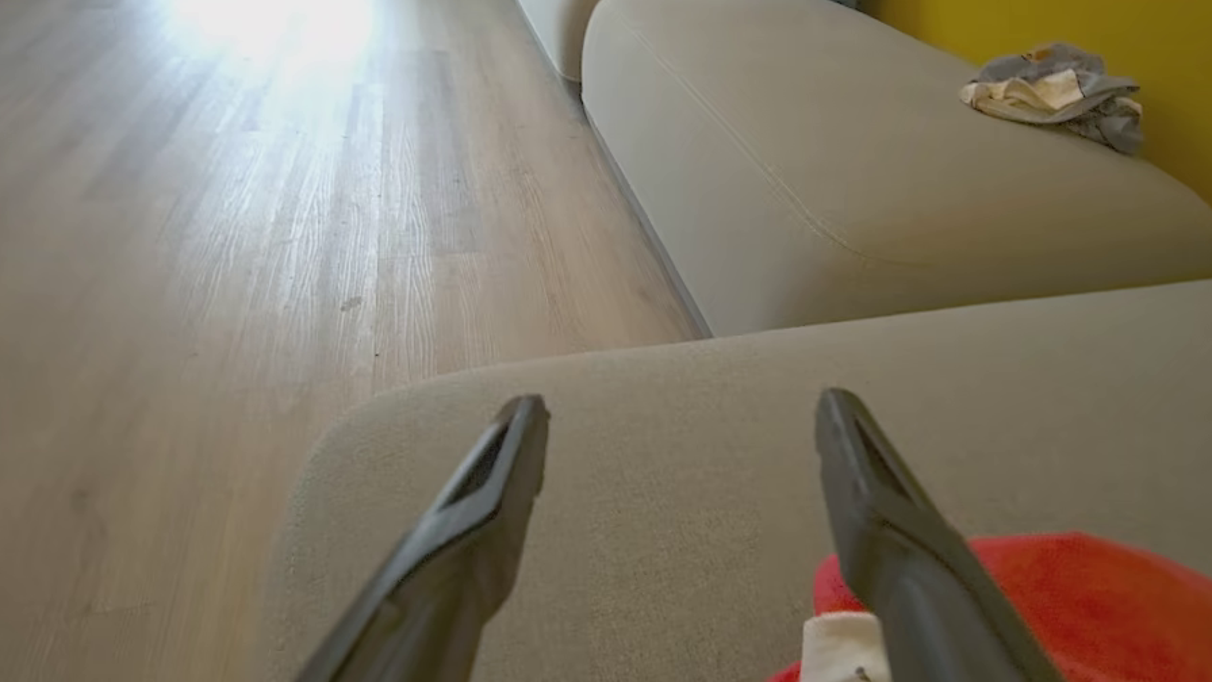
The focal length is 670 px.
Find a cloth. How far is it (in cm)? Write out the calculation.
Pixel: (1050, 84)
Edges: (983, 66), (1140, 111)
Size in the image = √((1140 - 983)² + (111 - 66)²) = 163 px
Real size ≈ 18.2 cm
Depth = focal length × real size / size in the image = 670 × 18.2 / 163 = 74.8 cm
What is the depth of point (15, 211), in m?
1.16
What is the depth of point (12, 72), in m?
1.67
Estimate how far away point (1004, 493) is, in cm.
35.0
